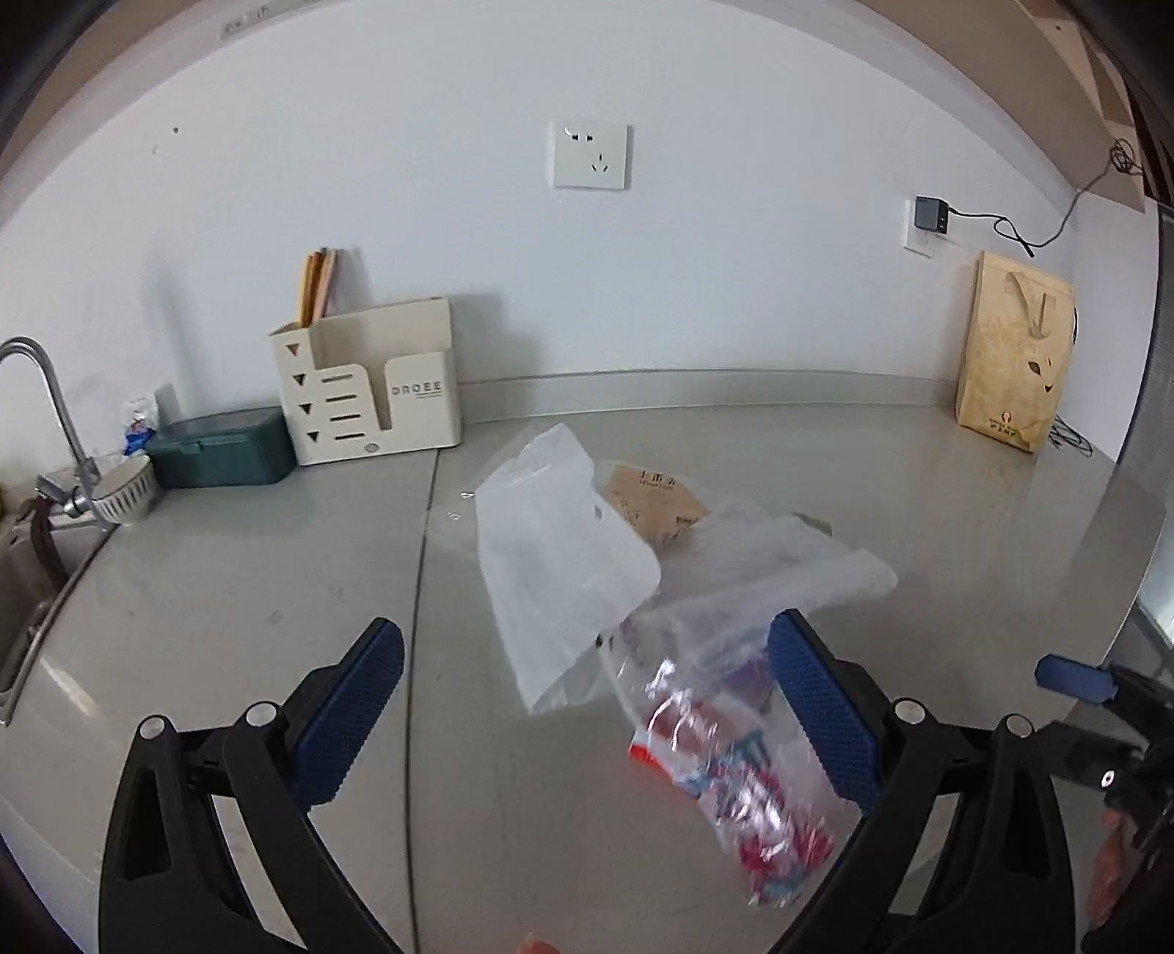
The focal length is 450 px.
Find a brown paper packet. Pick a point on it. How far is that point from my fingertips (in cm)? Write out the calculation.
Where the fingertips would meet: pixel (584, 606), depth: about 13.1 cm
Brown paper packet: pixel (657, 503), depth: about 33.1 cm
Ahead = object depth - fingertip depth = 33.1 - 13.1 = 20.0 cm
Right of the fingertips: about 5.3 cm
Down from the fingertips: about -2.4 cm
Total distance = sqrt(ahead^2 + right^2 + down^2) = sqrt(20.0^2 + 5.3^2 + (-2.4)^2) = 20.8 cm
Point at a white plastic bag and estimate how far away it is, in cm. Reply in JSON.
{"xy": [558, 573], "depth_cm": 26.4}
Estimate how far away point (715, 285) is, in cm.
55.5
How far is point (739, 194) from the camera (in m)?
0.486
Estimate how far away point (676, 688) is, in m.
0.181
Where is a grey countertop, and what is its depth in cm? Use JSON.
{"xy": [220, 588], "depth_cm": 30.3}
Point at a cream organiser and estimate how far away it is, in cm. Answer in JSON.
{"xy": [367, 390], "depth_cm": 45.0}
